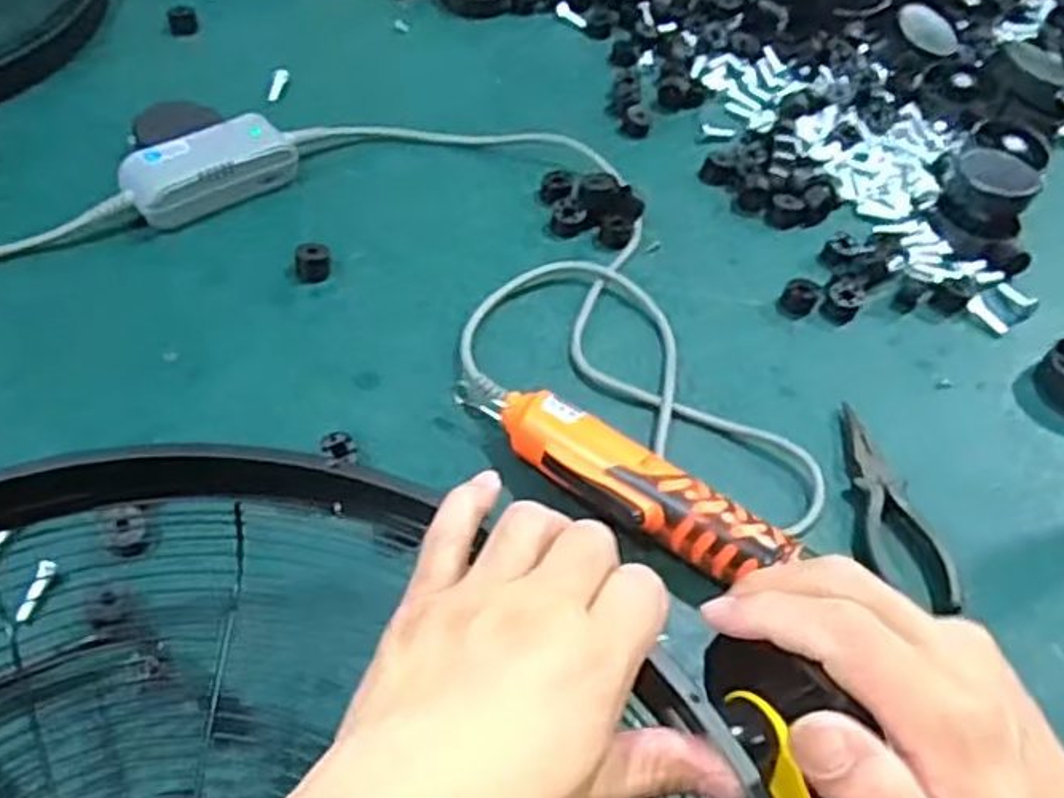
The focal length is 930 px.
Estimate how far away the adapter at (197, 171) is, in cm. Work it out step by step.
Endpoints: (128, 199), (293, 143)
Physical size ~ 12.7 cm
Size in the image = sqrt((293 - 128)**2 + (199 - 143)**2) = 174 px
Depth = focal length * physical size / size in the image = 930 * 12.7 / 174 = 67.9 cm
